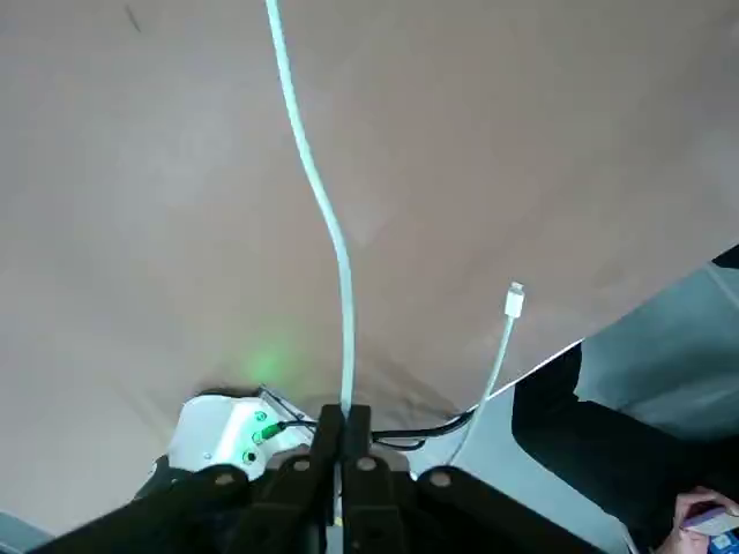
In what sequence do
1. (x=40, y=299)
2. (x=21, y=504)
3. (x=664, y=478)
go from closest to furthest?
(x=40, y=299) → (x=664, y=478) → (x=21, y=504)

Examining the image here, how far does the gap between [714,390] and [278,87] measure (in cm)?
99.8

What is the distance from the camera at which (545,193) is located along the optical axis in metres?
0.395

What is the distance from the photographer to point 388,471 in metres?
0.105

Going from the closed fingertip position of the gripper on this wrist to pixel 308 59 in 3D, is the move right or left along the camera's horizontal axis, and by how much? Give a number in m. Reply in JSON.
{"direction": "left", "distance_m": 0.043}

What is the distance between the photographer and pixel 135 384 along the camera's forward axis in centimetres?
63.0

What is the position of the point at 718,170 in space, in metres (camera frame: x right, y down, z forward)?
(0.282, -0.092, 0.361)

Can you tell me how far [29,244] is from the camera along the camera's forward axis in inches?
20.63

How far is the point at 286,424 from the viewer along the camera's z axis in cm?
58.9

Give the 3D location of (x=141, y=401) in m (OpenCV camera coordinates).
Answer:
(-0.335, 0.171, 0.647)

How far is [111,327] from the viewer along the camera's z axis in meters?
0.576

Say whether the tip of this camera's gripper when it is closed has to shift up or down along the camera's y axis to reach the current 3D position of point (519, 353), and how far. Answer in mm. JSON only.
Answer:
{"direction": "down", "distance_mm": 27}

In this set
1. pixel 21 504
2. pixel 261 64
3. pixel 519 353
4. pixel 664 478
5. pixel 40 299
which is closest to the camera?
pixel 261 64

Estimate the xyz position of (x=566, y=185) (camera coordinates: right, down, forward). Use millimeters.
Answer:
(169, -85, 388)

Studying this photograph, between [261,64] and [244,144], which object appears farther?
[244,144]

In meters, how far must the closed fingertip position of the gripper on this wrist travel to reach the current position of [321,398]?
0.442

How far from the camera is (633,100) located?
0.345m

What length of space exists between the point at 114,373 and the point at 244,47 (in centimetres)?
48.2

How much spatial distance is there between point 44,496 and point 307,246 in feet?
2.695

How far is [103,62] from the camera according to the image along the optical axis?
397mm

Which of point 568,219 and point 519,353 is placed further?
point 519,353

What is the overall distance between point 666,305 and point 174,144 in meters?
1.313

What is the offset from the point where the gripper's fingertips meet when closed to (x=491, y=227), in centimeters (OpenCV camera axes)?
(12.1, -10.3, 26.4)

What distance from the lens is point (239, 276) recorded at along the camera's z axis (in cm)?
49.9

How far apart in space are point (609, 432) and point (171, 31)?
3.151 feet

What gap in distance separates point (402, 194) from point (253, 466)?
37.4cm

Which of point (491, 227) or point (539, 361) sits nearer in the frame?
point (491, 227)
